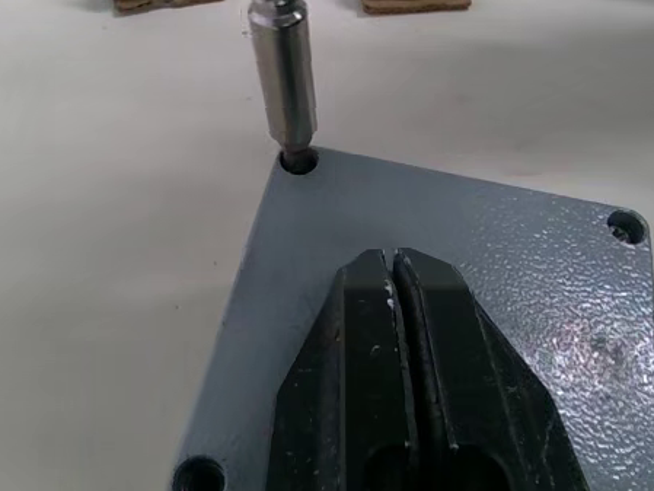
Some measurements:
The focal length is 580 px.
Find the distance between the spot at pixel (584, 24) and the camera. Measure in millimetres. Digits only.
=> 220
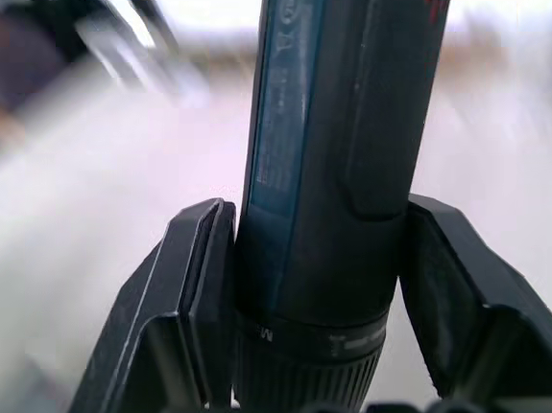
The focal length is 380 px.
Find the distance between the spot at pixel (280, 146) and the camera. Measure in millimetres. Digits only.
=> 68
